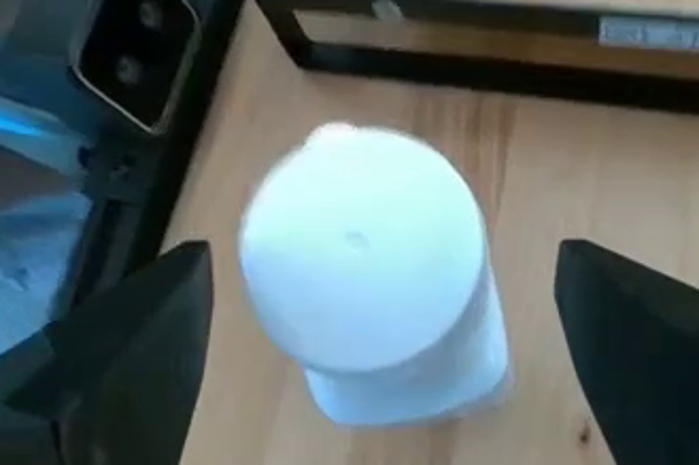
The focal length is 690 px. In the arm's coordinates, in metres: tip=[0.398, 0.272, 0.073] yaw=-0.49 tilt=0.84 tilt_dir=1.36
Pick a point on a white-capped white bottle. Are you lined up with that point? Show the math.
White-capped white bottle: pixel (370, 272)
Where the gripper would land, going straight down: (402, 268)
Offset right in the image ≈ -0.003 m
Offset up in the image ≈ -0.004 m
Image right, in the arm's axes = (cos(yaw), sin(yaw)) = (cos(-0.49), sin(-0.49)) = (0.882, -0.471)
Image up, in the arm's axes = (-sin(yaw), cos(yaw)) = (0.471, 0.882)
Move = offset right * image right + offset up * image up = -0.003 * (0.882, -0.471) + (-0.004) * (0.471, 0.882) = (-0.005, -0.002) m
Target = tip + move = (0.398, 0.272) + (-0.005, -0.002) = (0.393, 0.270) m
Length of the move = sqrt((-0.005)^2 + (-0.002)^2) = 0.005 m
Lined up (within 0.02 m)? 0.005 < 0.02, so yes
